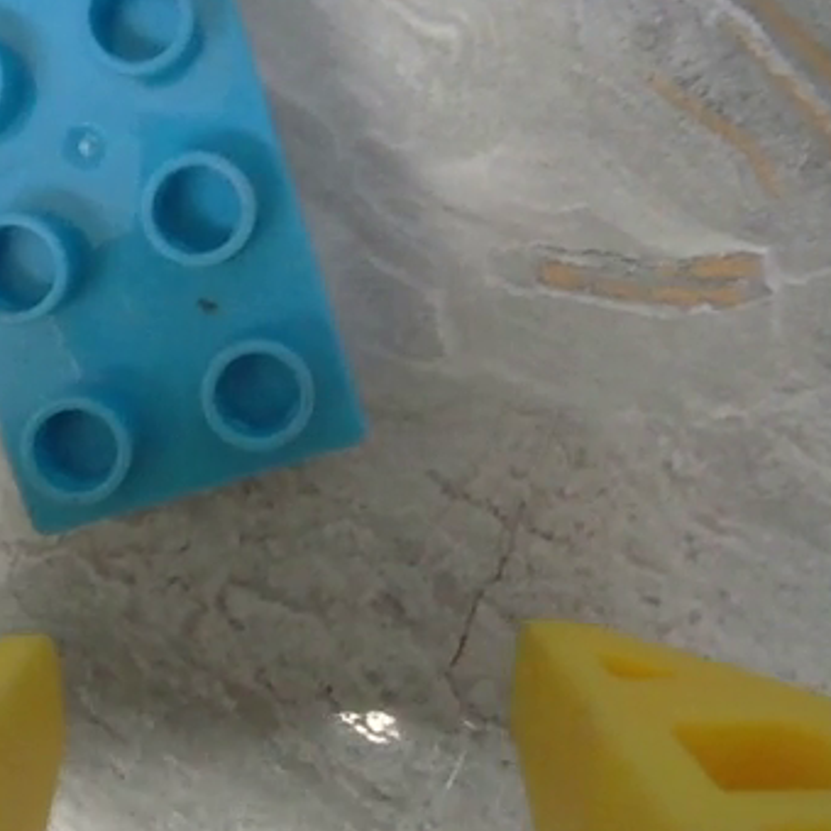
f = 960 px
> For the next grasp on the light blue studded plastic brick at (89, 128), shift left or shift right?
left
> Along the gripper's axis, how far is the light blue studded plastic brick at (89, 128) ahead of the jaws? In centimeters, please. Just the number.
1.4
